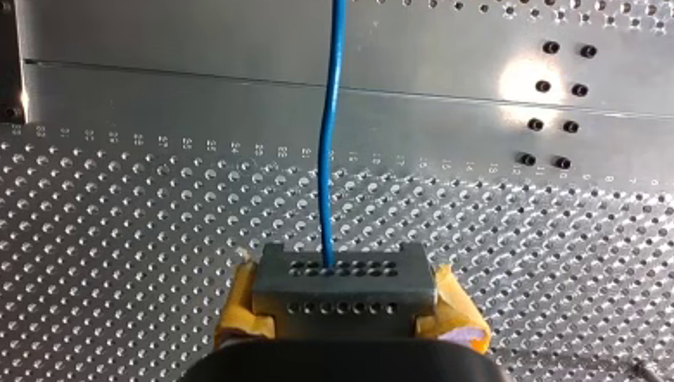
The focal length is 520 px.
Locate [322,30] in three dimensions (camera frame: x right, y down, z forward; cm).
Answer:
(-1.2, -12.6, 41.4)

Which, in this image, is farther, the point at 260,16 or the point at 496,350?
the point at 496,350

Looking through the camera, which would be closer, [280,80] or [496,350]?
[280,80]

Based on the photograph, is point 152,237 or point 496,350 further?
point 496,350

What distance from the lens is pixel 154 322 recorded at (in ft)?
1.58

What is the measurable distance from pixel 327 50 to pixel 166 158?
0.16m

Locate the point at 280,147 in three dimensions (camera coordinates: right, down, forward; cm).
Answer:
(-4.7, -3.6, 43.9)

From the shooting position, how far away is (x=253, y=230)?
0.46m

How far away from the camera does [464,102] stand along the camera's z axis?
1.413 feet

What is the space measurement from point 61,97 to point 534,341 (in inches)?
18.51

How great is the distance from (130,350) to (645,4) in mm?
532

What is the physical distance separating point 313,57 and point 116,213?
0.713 ft

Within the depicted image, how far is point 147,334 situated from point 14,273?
5.07 inches

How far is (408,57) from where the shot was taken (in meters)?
0.42

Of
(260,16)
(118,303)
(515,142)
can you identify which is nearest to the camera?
(260,16)

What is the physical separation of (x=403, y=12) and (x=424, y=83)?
57mm

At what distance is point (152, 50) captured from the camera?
1.368ft

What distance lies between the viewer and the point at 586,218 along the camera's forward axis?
1.507ft

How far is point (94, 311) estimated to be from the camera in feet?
1.57

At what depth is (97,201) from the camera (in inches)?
17.71

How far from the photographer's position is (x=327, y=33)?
41.4cm

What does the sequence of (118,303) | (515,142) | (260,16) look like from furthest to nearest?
(118,303)
(515,142)
(260,16)

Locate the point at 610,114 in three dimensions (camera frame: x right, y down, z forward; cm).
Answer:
(22.6, -6.2, 43.5)
